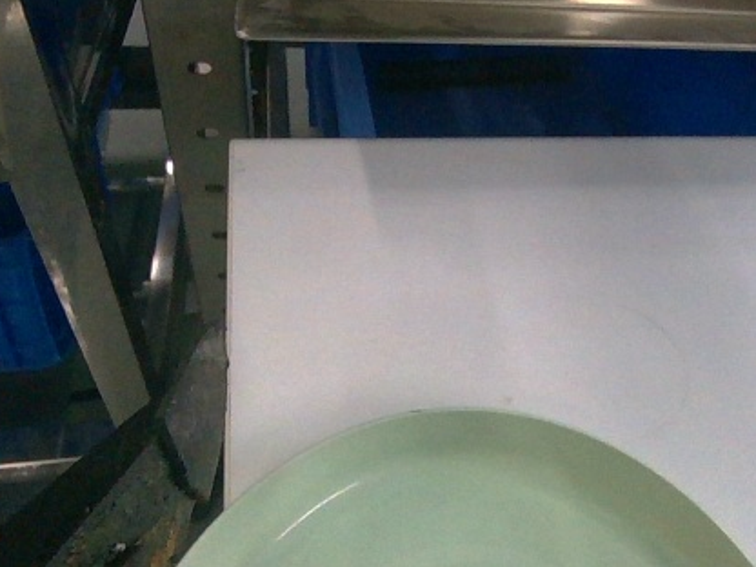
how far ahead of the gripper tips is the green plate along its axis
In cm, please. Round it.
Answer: about 7 cm
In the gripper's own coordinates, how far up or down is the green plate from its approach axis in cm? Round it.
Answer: down 12 cm
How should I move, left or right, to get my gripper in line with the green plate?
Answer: left
